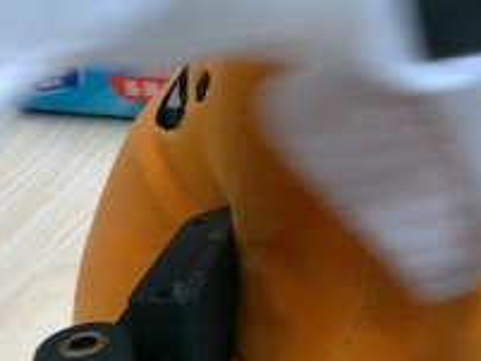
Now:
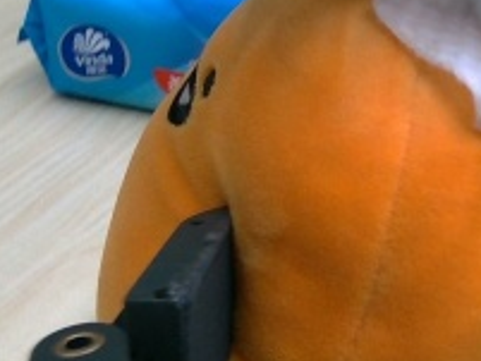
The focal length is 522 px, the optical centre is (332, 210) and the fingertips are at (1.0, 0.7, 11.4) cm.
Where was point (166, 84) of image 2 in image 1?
[123, 90]
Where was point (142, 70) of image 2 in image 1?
[97, 78]
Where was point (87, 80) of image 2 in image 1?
[45, 94]
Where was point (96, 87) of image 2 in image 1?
[55, 100]
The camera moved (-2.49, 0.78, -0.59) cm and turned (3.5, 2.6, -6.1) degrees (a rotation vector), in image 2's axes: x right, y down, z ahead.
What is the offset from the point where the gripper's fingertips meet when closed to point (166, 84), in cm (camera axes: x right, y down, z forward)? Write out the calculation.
In image 1: (123, 90)
Lens distortion: small
With the camera's turn undone = (123, 90) rotated by (-3.5, -2.6, 6.1) degrees = (111, 98)
Parallax in x = 111 - 166 = -55 px
Pixels from centre = 111 - 332 = -221 px
Depth = (focal length · move right - pixels from centre · move ahead) / parallax = (522 · (-2.49) - (-221) · (-0.59)) / (-55) = (-1299.78 - 130.39) / (-55) = -1430.17 / (-55) = 26.0 cm
Right of the camera = (x - centre x) · depth / focal length = (166 - 332) · 26.0 / 522 = -8.3 cm
Down from the camera = (y - centre y) · depth / focal length = (84 - 210) · 26.0 / 522 = -6.3 cm
From the fingertips = (right, down, depth) - fingertips = (-8.3, -6.3, 26.0) - (1.0, 0.7, 11.4) = (-9.3, -7.0, 14.6) cm
Between the fingers? no
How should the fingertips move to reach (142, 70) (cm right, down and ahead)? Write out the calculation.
In image 1: (97, 78)
Lens distortion: small
With the camera's turn undone = (97, 78) rotated by (-3.5, -2.6, 6.1) degrees = (86, 84)
Parallax in x = 86 - 142 = -56 px
Pixels from centre = 86 - 332 = -246 px
Depth = (focal length · move right - pixels from centre · move ahead) / parallax = (522 · (-2.49) - (-246) · (-0.59)) / (-56) = (-1299.78 - 145.14) / (-56) = -1444.92 / (-56) = 25.8 cm
Right of the camera = (x - centre x) · depth / focal length = (142 - 332) · 25.8 / 522 = -9.4 cm
Down from the camera = (y - centre y) · depth / focal length = (70 - 210) · 25.8 / 522 = -6.9 cm
From the fingertips = (right, down, depth) - fingertips = (-9.4, -6.9, 25.8) - (1.0, 0.7, 11.4) = (-10.4, -7.6, 14.4) cm
Between the fingers? no
